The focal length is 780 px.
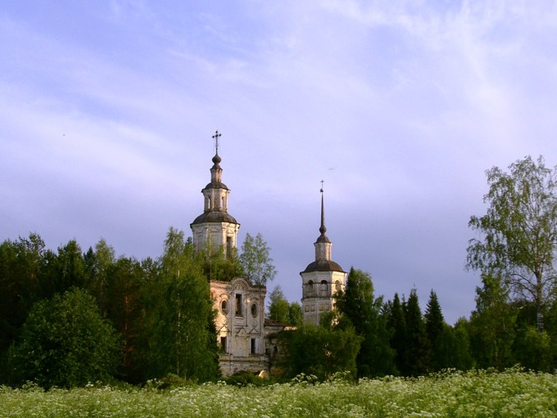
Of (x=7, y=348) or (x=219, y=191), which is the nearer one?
(x=7, y=348)

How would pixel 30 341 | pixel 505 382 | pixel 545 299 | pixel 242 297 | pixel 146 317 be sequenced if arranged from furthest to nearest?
1. pixel 242 297
2. pixel 146 317
3. pixel 30 341
4. pixel 545 299
5. pixel 505 382

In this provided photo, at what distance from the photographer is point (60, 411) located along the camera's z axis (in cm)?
1594

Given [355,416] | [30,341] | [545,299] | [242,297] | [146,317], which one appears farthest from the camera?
[242,297]

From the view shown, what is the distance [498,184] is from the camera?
35498 millimetres

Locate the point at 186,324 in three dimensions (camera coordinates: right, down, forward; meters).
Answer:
(-5.23, 6.56, 44.15)

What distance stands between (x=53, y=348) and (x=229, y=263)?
90.9 feet

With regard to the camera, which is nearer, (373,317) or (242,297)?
(373,317)

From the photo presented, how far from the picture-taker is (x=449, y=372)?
21164 mm

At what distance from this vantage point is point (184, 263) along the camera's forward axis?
53146 mm

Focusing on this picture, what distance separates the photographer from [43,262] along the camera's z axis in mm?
55730

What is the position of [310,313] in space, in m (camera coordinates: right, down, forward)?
(3.01, 10.02, 74.28)

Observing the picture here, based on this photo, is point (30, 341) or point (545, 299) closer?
point (545, 299)

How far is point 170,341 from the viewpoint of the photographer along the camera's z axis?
4342cm

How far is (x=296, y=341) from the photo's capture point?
153 feet

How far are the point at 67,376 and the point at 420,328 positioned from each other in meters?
23.6

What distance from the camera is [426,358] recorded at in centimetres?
5040

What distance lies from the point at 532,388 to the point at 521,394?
89 centimetres

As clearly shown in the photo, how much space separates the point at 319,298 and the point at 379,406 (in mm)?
60194

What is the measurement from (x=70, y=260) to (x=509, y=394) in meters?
37.4

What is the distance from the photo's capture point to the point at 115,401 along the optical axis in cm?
1621

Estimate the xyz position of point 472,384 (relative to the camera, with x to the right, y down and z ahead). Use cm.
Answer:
(399, 362, 1602)

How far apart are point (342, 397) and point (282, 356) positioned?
45878 mm
